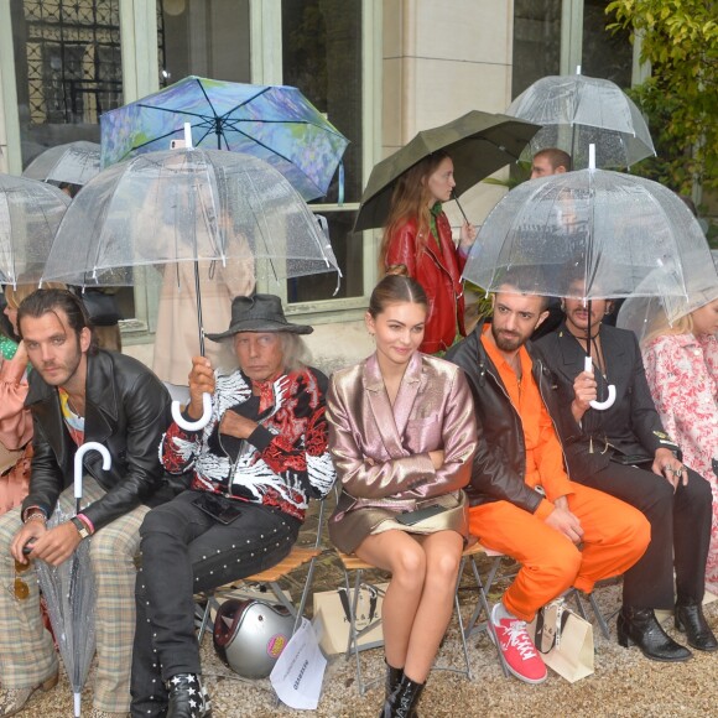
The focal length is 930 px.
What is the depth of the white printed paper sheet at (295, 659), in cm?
353.1
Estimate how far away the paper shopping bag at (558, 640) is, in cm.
371.1
